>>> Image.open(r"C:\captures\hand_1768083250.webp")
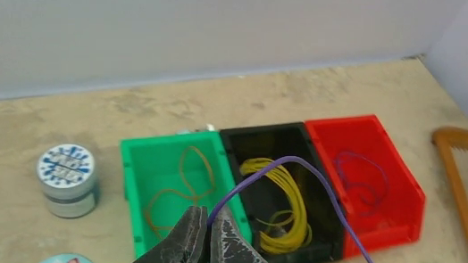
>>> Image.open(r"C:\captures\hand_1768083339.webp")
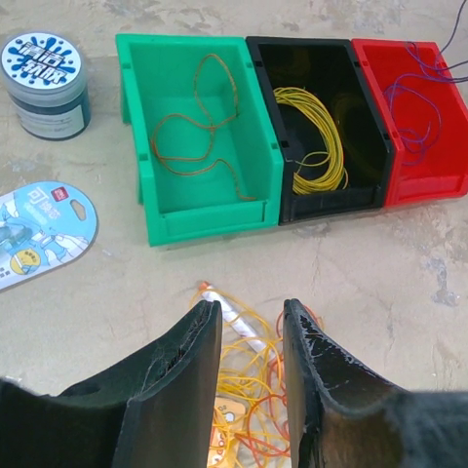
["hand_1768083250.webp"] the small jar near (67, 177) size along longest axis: 9 centimetres
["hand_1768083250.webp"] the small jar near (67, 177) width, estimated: 6 centimetres
